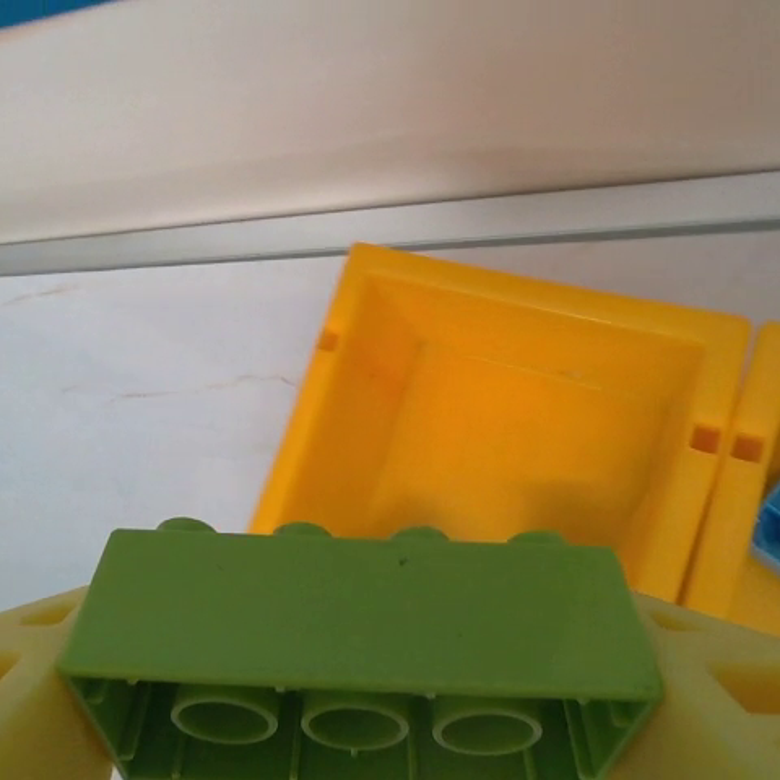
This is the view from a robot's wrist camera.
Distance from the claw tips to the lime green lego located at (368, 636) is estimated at 3 cm.
